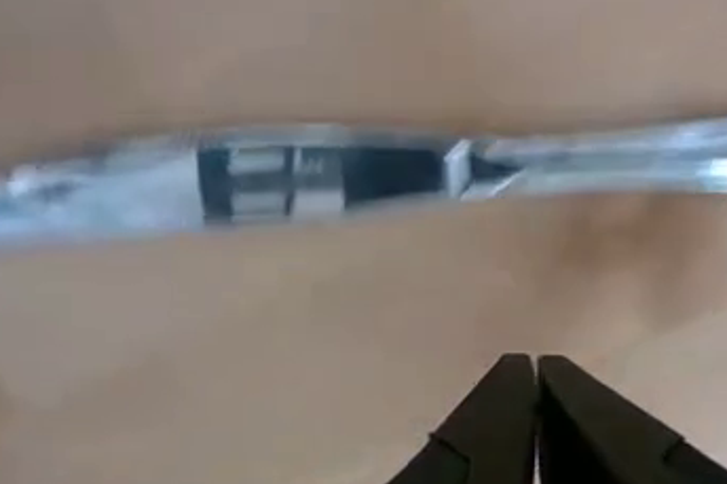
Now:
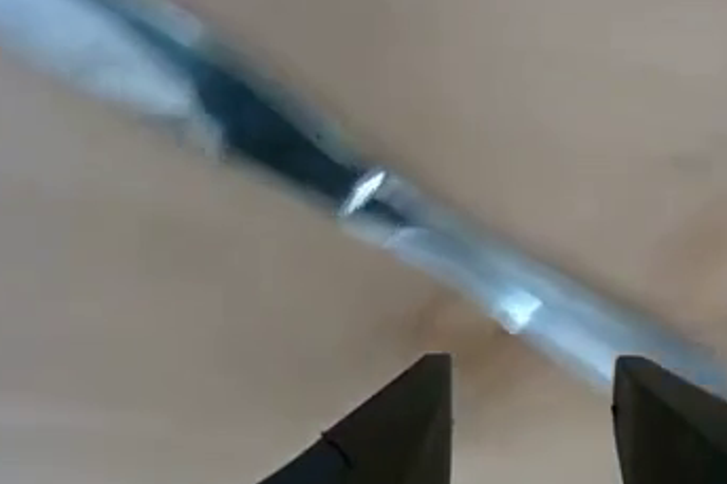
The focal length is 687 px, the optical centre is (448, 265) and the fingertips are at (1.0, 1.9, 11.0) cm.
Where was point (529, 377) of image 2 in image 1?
[716, 221]
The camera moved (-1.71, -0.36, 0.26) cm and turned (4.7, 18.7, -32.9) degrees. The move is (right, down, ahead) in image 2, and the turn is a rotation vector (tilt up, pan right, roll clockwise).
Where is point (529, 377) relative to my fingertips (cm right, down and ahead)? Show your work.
Same point in image 1: (716, 221)
Lens distortion: small
Corrected for the turn = (716, 221) rotated by (-4.7, -18.7, 32.9) degrees = (458, 359)
Parallax in x = 458 - 529 = -71 px
Pixels from centre = 458 - 448 = 10 px
Depth = (focal length * move right - pixels from centre * move ahead) / parallax = (687 * (-1.71) - 10 * 0.26) / (-71) = (-1174.77 - 2.6) / (-71) = -1177.37 / (-71) = 16.6 cm
Right of the camera = (x - centre x) * depth / focal length = (529 - 448) * 16.6 / 687 = 2.0 cm
Down from the camera = (y - centre y) * depth / focal length = (377 - 265) * 16.6 / 687 = 2.7 cm
From the fingertips = (right, down, depth) - fingertips = (2.0, 2.7, 16.6) - (1.0, 1.9, 11.0) = (1.0, 0.8, 5.6) cm
Between the fingers? no
